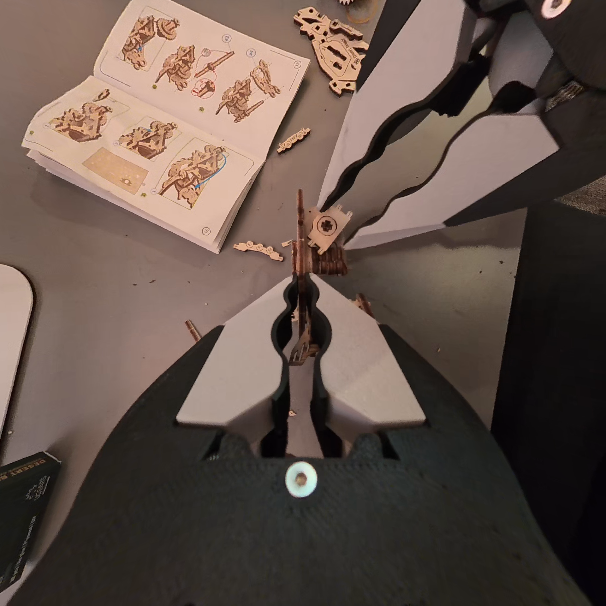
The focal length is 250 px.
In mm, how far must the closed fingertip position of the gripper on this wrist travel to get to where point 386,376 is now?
89

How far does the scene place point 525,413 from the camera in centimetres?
20.6

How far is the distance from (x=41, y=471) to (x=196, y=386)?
22.6cm

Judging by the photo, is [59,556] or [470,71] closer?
[59,556]

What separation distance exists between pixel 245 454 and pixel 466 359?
21.1cm

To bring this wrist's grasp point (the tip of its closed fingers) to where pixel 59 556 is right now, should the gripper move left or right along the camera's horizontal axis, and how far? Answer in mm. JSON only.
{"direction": "left", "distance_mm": 41}

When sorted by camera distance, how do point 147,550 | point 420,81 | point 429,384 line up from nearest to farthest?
point 147,550 < point 429,384 < point 420,81

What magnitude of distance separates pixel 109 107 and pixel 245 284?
180 mm

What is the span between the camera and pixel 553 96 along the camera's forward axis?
0.260 feet

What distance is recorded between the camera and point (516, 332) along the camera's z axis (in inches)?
8.24

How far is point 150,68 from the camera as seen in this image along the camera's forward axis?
0.213 m

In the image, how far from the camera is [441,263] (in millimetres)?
211

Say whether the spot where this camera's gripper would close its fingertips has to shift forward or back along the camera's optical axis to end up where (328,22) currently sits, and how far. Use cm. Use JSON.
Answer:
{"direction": "forward", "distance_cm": 6.2}

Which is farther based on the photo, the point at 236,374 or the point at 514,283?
the point at 514,283

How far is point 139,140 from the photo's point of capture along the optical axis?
20.1 cm

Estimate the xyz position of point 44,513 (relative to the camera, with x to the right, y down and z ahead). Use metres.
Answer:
(-0.206, 0.168, 0.203)

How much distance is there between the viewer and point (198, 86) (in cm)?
21.2

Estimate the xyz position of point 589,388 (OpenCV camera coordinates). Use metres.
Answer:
(0.230, 0.069, 0.205)

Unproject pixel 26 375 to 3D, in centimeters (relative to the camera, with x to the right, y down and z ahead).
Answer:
(-22.9, 6.0, 21.0)

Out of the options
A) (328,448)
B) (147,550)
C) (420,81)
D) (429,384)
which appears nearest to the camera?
(147,550)

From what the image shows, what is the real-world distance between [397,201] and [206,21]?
247 millimetres

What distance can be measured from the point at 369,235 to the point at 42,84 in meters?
0.311

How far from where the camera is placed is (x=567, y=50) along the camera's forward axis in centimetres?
6.9

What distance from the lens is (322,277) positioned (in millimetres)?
211

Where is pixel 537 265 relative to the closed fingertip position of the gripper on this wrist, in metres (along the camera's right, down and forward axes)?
(0.201, -0.017, 0.067)

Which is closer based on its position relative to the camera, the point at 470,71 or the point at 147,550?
the point at 147,550

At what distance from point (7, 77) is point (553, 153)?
0.390 meters
